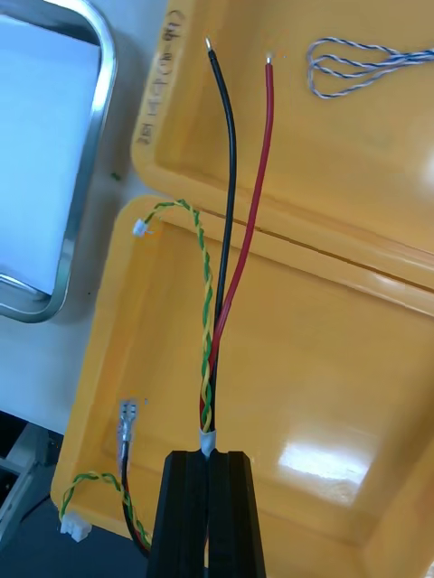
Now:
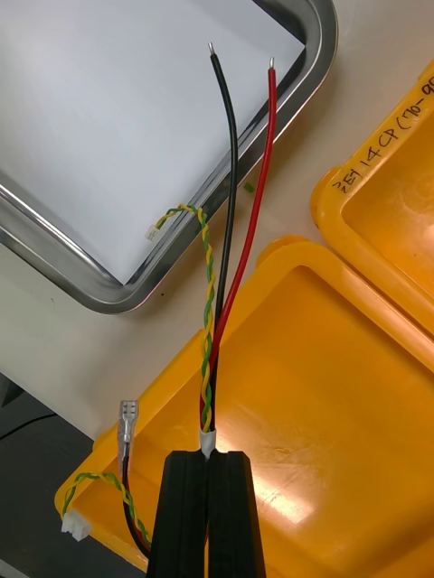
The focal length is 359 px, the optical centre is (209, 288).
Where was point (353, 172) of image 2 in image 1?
[146, 126]
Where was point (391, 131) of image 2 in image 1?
[158, 80]
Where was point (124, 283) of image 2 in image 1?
[51, 293]
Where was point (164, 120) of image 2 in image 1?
[27, 149]
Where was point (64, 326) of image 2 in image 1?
[25, 348]
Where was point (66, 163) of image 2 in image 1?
out of view
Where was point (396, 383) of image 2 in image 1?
[317, 299]
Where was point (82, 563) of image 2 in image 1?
out of view
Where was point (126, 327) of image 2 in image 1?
[71, 331]
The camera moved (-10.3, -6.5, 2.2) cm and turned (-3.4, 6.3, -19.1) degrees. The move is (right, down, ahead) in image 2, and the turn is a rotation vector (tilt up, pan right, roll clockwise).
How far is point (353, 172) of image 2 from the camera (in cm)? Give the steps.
Same point in image 1: (146, 126)
Lens distortion: small
Without the rotation = (146, 126) rotated by (3.4, -6.3, 19.1) degrees = (166, 78)
Disparity in x = 166 − 353 = -187 px
Pixels from centre = 166 − 209 = -43 px
Depth = (focal length × move right − pixels from centre × move ahead) / disparity = (359 × (-10.3) − (-43) × 2.2) / (-187) = (-3697.7 − (-94.6)) / (-187) = -3603.1 / (-187) = 19.3 cm
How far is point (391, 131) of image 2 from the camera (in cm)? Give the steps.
Same point in image 1: (158, 80)
Lens distortion: small
Without the rotation = (158, 80) rotated by (3.4, -6.3, 19.1) degrees = (194, 36)
Disparity in x = 194 − 391 = -197 px
Pixels from centre = 194 − 209 = -15 px
Depth = (focal length × move right − pixels from centre × move ahead) / disparity = (359 × (-10.3) − (-15) × 2.2) / (-197) = (-3697.7 − (-33)) / (-197) = -3664.7 / (-197) = 18.6 cm
